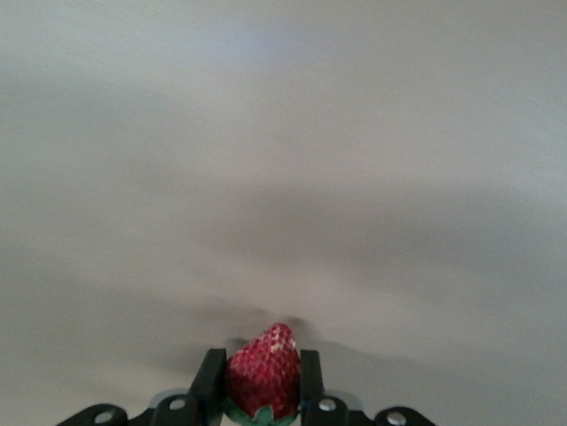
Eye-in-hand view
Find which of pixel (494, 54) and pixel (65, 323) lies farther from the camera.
pixel (65, 323)
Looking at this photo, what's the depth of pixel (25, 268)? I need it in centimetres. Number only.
16.5
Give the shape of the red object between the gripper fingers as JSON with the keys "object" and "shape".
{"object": "strawberry", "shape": "roughly conical"}
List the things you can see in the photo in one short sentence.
A red strawberry with green leaves is held between black gripper fingers over a plain greyish surface.
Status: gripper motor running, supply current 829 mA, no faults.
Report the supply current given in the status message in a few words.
829 mA
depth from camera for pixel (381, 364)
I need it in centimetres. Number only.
16.6
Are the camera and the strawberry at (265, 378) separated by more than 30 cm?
nope
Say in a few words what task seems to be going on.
Gripping a piece of fruit
